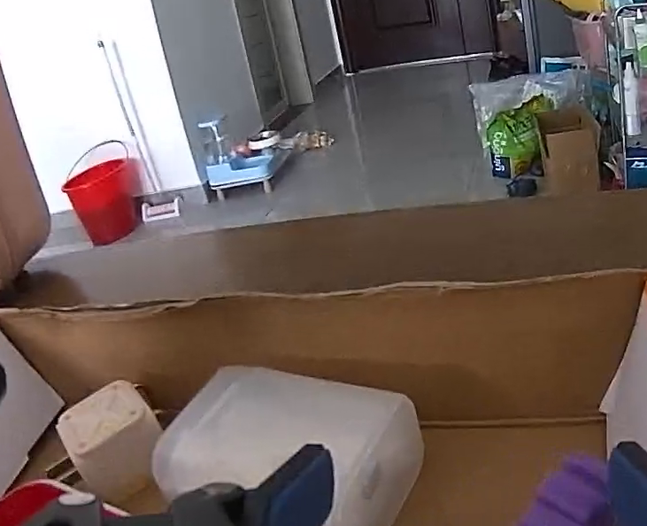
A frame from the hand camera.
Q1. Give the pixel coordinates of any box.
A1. (x=312, y=324)

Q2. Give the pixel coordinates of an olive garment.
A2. No olive garment in view.

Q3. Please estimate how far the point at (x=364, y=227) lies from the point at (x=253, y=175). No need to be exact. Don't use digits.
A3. Two hundred fifty-two centimetres.

